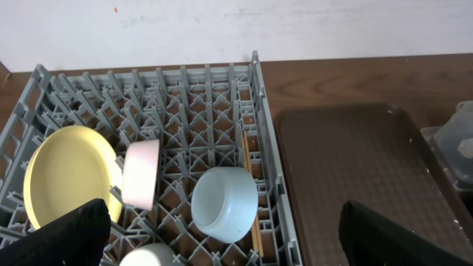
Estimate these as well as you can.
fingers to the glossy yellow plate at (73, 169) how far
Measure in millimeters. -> 385 millimetres
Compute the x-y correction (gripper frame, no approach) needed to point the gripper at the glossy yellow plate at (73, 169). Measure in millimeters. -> left by 231 millimetres / down by 169 millimetres
